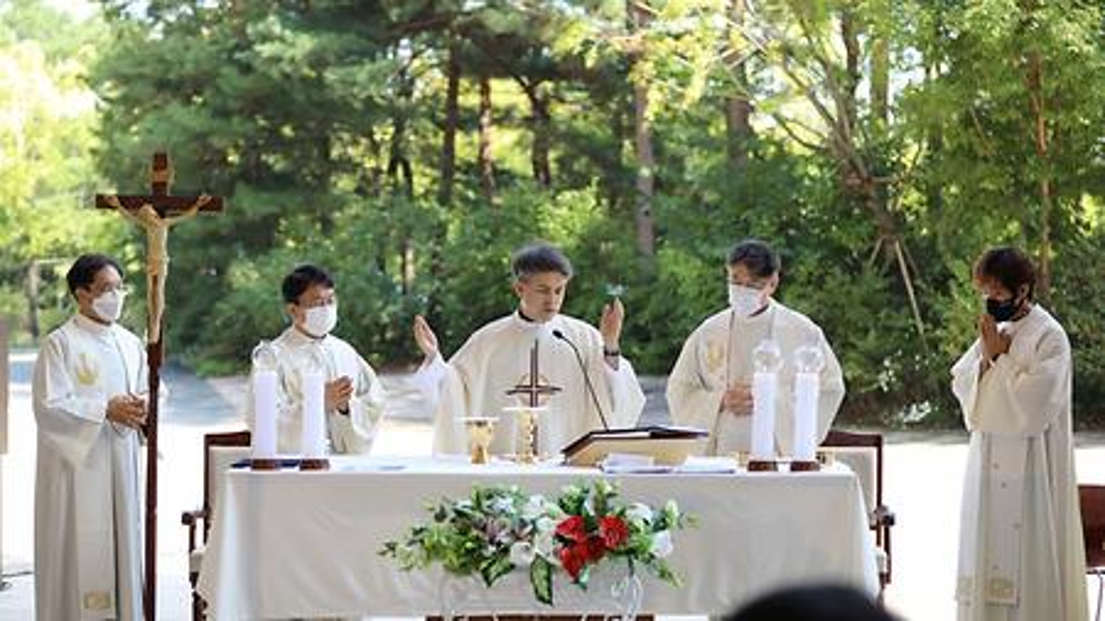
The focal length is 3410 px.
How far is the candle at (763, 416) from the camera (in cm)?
932.8
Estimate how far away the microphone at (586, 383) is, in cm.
1065.8
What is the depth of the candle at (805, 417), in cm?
930.2
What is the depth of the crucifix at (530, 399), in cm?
1010.4
